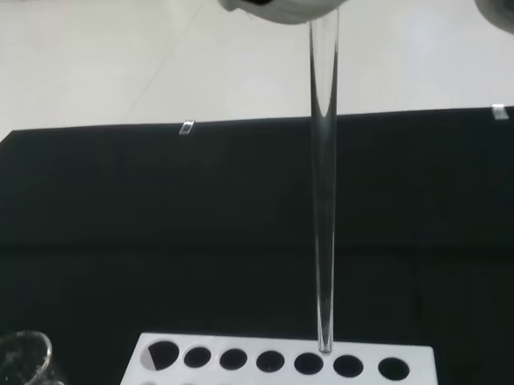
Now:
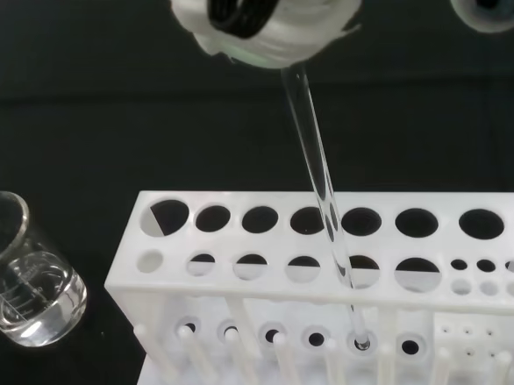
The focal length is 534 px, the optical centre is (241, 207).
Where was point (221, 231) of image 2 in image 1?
[203, 368]
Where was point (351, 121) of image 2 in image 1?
[310, 277]
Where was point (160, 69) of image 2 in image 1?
[156, 225]
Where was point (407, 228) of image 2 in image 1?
[341, 370]
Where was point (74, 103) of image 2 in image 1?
[83, 251]
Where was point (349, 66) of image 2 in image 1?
[309, 231]
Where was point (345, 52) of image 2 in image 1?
[306, 220]
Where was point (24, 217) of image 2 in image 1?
[48, 353]
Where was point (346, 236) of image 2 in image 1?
[297, 374]
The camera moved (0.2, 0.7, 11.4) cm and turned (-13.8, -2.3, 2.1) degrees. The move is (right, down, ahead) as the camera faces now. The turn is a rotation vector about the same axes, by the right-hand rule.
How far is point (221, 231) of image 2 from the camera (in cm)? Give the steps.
Same point in image 1: (203, 368)
Lens distortion: small
Corrected for the turn = (203, 368) rotated by (13.8, 2.3, -2.1) degrees = (229, 235)
Disparity in x = 229 - 221 = 8 px, too small to triangulate
Estimated depth: about 30.3 cm
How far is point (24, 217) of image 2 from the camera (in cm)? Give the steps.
Same point in image 1: (48, 353)
Lens distortion: small
Corrected for the turn = (48, 353) rotated by (13.8, 2.3, -2.1) degrees = (81, 226)
Disparity in x = 81 - 24 = 57 px
Pixels from centre = 81 - 241 = -160 px
Depth = (focal length * move right - pixels from centre * move ahead) / disparity = (534 * 0.2 - (-160) * 11.4) / 57 = (106.8 - (-1824)) / 57 = 1930.8 / 57 = 33.9 cm
